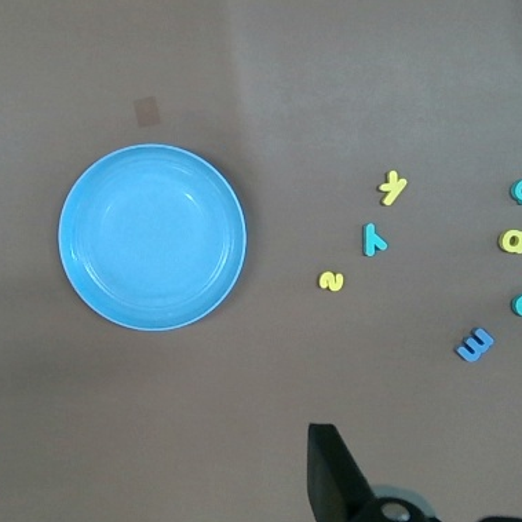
lateral move to align with the blue plate at pixel (152, 227): 2.7 cm left
camera depth of the blue plate at pixel (152, 227): 57.8 cm
the blue plate at pixel (152, 227) height off gripper centerline, wrist view: 3.3 cm up
